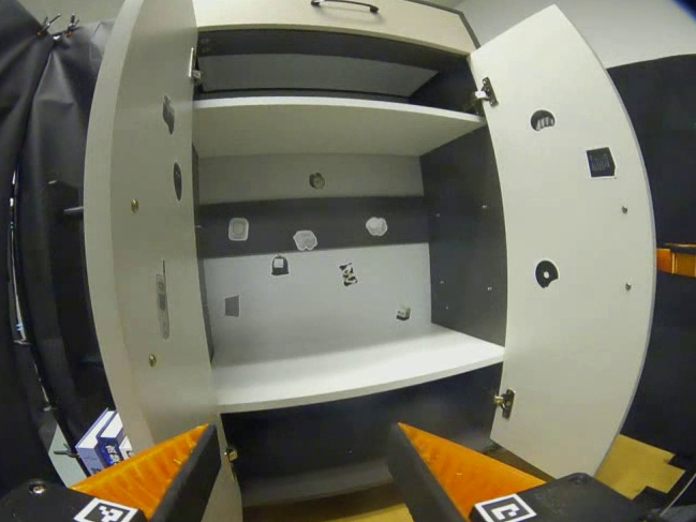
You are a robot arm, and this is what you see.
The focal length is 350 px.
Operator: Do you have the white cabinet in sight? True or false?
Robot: True.
